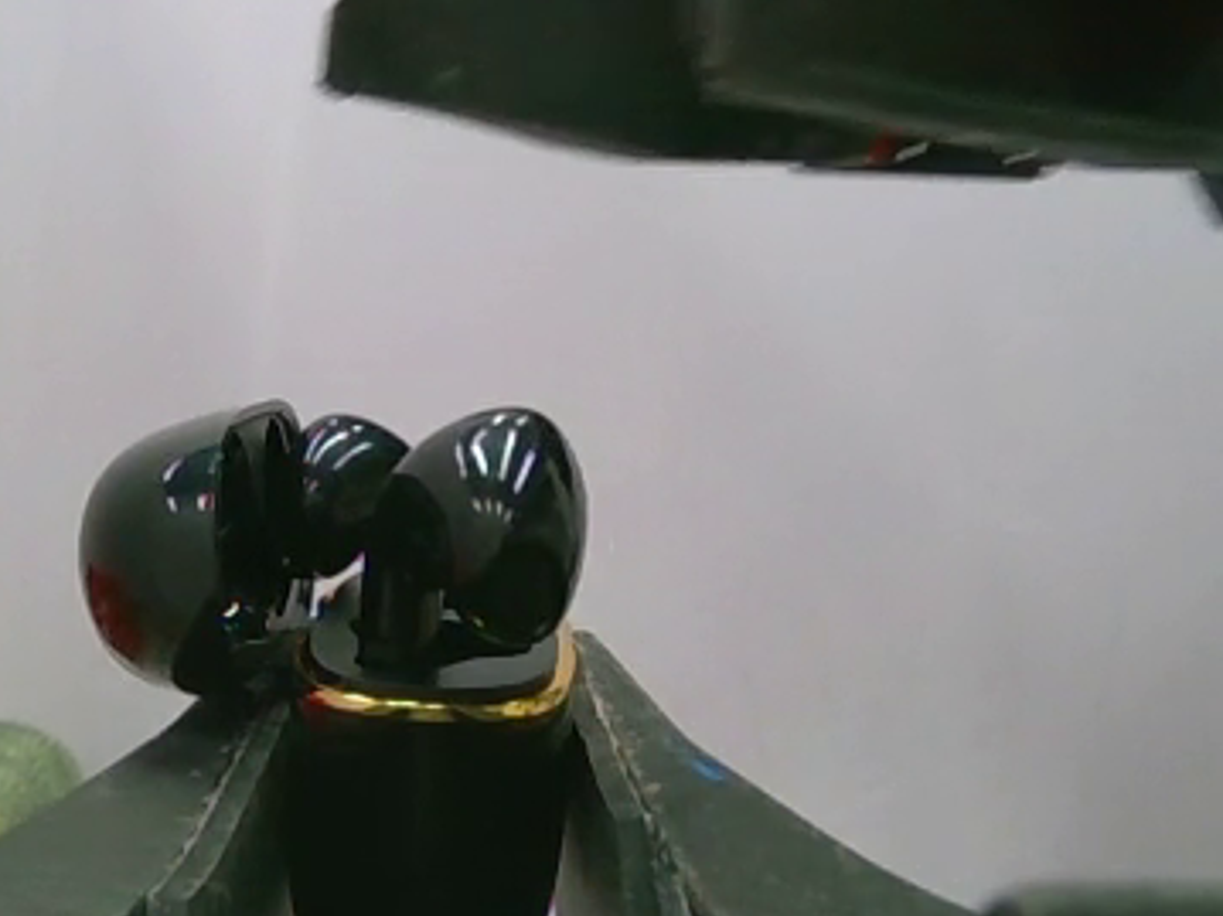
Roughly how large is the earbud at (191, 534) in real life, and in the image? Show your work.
Physical span ≈ 2.0 cm
Opposite edges: (188, 423), (197, 692)
Span in pixels = √((197 − 188)² + (692 − 423)²) = 269 px
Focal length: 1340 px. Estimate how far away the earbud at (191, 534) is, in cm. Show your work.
Depth = focal length × physical span ÷ span in pixels = 1340 × 2.0 ÷ 269 = 10.0 cm
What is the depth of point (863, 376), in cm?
71.3
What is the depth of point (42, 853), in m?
0.08
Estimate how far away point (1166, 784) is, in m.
0.68
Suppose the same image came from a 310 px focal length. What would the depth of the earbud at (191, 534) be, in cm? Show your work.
Depth = focal length × physical span ÷ span in pixels = 310 × 2.0 ÷ 269 = 2.3 cm
